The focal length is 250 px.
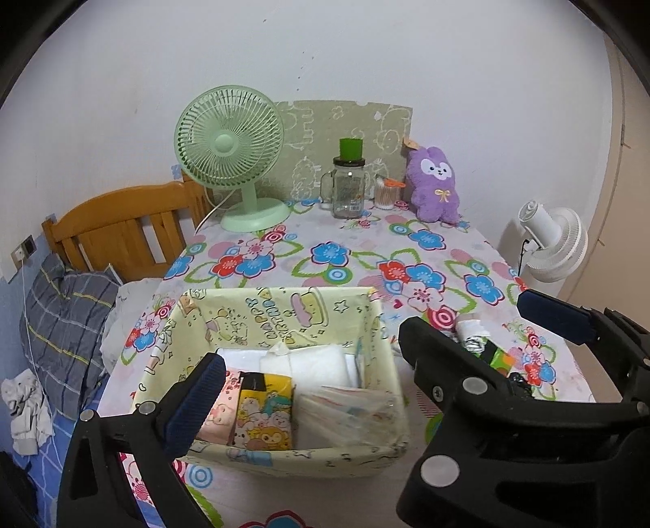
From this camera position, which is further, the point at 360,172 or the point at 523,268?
the point at 523,268

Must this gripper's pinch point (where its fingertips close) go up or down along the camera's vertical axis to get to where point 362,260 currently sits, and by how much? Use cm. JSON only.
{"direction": "up", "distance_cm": 7.8}

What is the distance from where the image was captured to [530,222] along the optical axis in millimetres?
572

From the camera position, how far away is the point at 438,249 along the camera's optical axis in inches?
18.75

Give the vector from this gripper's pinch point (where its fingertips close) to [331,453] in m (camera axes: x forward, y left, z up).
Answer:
(-0.012, -0.002, -0.062)

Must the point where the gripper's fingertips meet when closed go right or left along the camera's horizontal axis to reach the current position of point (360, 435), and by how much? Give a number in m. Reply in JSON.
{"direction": "right", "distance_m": 0.021}

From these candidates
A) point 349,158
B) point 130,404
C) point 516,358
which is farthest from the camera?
point 349,158

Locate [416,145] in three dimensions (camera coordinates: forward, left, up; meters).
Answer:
(0.574, -0.242, 0.378)

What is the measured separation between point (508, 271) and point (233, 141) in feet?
1.945

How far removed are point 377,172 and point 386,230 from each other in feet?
0.742

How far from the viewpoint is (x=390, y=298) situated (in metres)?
0.365

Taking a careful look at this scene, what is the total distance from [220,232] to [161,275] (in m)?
0.411

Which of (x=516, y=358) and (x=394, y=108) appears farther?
(x=394, y=108)

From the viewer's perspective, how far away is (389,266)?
0.429 metres

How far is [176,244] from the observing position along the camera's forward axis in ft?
2.311

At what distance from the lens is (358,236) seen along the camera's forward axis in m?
0.511

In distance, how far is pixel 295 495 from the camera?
0.163m

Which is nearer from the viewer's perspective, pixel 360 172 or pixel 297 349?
pixel 297 349

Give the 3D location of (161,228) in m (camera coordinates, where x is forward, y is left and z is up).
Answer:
(0.663, 0.534, 0.178)

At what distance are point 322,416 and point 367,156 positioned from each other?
2.104ft

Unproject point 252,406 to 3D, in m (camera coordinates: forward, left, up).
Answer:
(0.193, 0.066, -0.107)

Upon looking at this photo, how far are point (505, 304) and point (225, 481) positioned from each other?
1.521ft

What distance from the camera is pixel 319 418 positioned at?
168mm

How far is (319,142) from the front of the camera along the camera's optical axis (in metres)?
0.584

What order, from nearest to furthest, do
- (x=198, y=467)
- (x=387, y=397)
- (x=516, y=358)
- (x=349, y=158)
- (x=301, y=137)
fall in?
(x=387, y=397)
(x=198, y=467)
(x=516, y=358)
(x=349, y=158)
(x=301, y=137)

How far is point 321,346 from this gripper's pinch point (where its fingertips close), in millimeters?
133

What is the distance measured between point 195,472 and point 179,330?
0.147m
